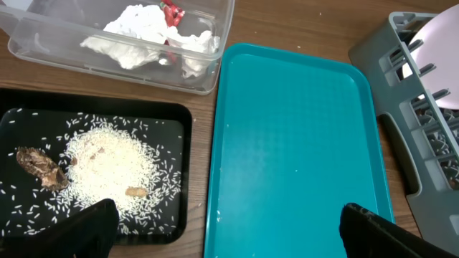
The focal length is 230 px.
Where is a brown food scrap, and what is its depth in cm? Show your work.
Position in the image: (37, 164)
Edges: (19, 147), (62, 188)
Span in pixels = sqrt((62 - 19)^2 + (188 - 147)^2) = 59 px
True span ≈ 7.1 cm
Depth = focal length * true span / span in pixels = 230 * 7.1 / 59 = 27.7 cm
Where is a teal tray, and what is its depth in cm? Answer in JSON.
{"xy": [297, 165], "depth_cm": 38.3}
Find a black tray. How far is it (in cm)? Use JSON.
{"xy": [56, 107], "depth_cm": 32.7}
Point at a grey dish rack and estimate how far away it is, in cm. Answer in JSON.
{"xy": [421, 125], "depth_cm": 38.5}
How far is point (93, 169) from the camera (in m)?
0.31
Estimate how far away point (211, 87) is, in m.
0.40
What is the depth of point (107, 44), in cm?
32.6
